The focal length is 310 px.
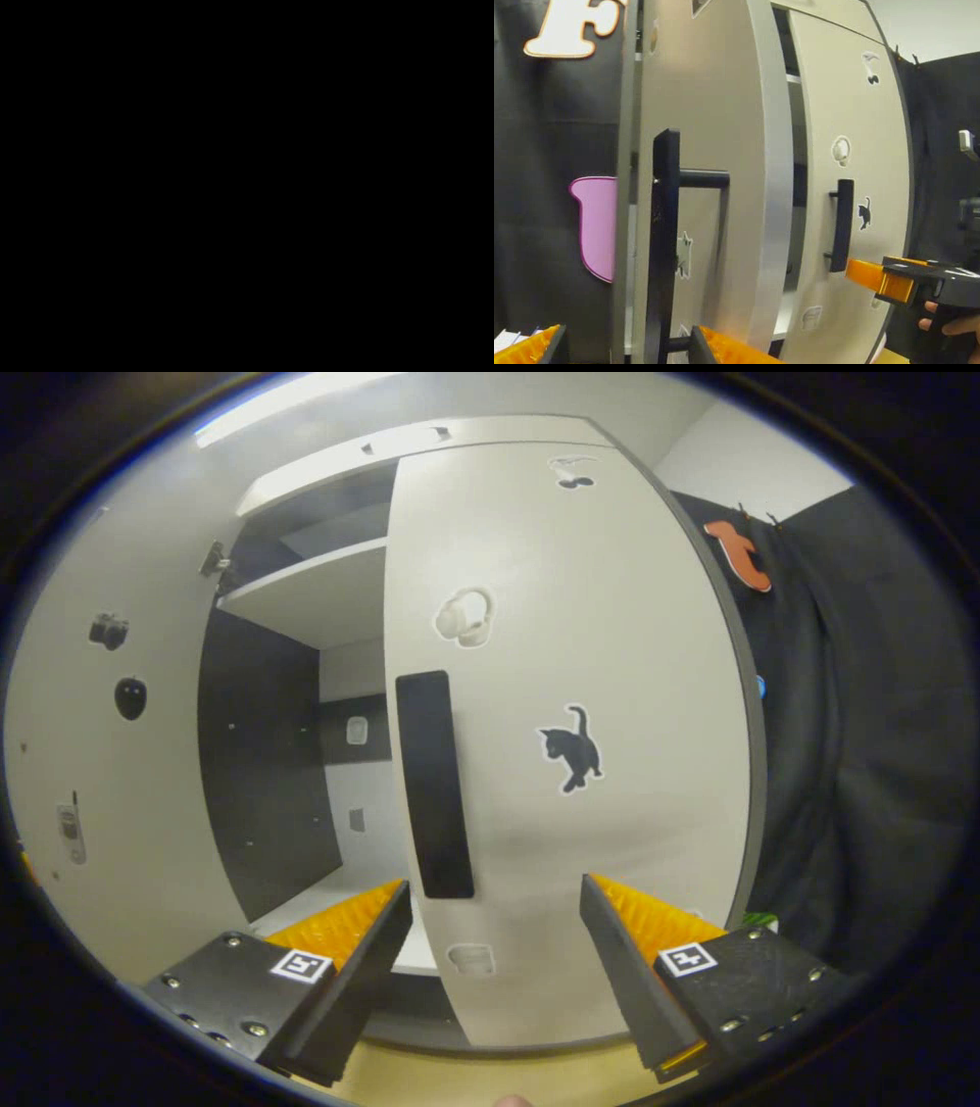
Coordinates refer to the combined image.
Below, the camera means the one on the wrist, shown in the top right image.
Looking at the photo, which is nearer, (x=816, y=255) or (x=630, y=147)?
(x=630, y=147)

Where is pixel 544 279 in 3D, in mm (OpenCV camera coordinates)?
(-423, 257, 548)

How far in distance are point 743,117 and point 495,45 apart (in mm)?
765

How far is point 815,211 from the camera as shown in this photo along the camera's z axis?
43.0 cm

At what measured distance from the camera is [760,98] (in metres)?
0.144

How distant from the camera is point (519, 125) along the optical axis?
54.2 cm

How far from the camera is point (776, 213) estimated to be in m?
0.138

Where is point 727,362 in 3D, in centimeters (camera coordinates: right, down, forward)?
(0.3, 8.9, 11.2)

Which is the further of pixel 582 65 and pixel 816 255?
pixel 582 65

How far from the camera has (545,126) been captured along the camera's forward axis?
0.573 metres

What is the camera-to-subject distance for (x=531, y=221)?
1.787 feet

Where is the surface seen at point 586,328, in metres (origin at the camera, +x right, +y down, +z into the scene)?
(-0.340, 0.412, 0.585)

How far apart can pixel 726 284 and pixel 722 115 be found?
10.9 cm

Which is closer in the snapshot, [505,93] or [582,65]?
[505,93]

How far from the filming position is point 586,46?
2.038ft

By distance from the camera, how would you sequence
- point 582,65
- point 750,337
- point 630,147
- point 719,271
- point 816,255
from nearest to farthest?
1. point 750,337
2. point 719,271
3. point 630,147
4. point 816,255
5. point 582,65

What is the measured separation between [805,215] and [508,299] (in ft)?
2.181

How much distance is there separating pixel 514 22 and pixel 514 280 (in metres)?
0.775

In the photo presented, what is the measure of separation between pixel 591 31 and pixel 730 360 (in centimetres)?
83.0

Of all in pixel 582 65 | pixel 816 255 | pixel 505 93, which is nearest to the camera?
pixel 816 255

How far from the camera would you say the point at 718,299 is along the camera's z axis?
0.159 metres

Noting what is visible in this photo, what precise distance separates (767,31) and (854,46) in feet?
1.506

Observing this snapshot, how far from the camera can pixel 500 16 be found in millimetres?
514
